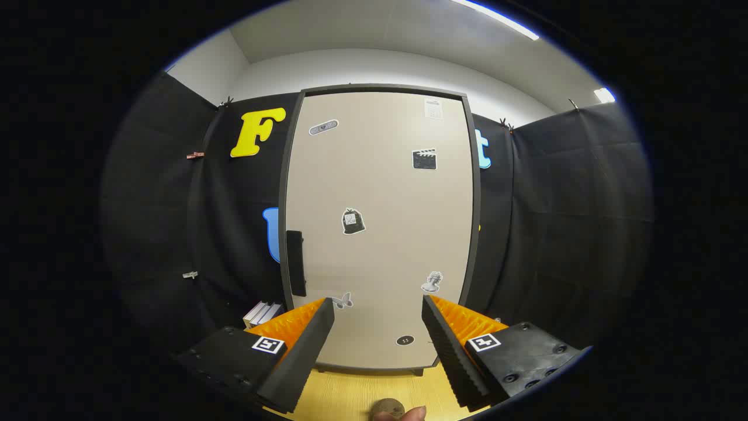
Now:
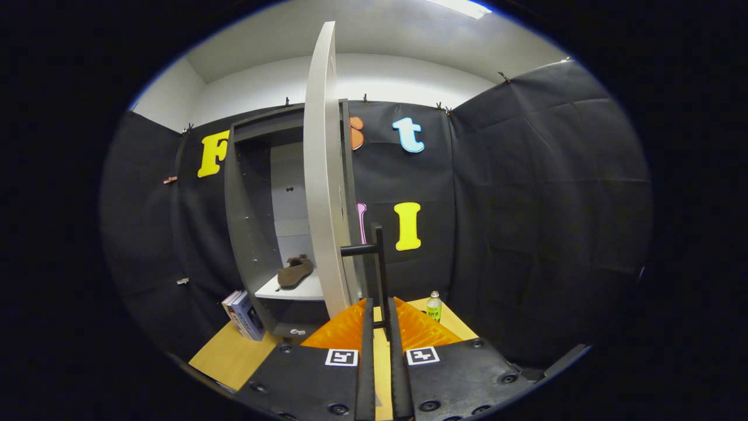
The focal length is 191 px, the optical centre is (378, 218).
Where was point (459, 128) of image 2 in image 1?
[522, 149]
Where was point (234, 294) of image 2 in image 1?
[260, 307]
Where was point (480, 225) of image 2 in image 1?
[532, 252]
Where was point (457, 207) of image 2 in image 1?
[512, 230]
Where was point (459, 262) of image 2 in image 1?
[502, 286]
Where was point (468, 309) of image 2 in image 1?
hidden
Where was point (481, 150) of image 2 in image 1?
[544, 176]
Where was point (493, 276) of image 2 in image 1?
[534, 304]
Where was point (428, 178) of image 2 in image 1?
[490, 197]
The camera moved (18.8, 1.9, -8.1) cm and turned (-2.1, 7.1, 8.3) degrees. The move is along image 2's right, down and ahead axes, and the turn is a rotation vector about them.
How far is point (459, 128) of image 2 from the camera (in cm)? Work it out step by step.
Match in image 1: (522, 149)
Lens distortion: too large to triangulate
Depth ≈ 103.9 cm
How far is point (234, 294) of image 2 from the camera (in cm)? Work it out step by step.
Match in image 1: (260, 307)
Lens distortion: too large to triangulate
Depth ≈ 54.9 cm
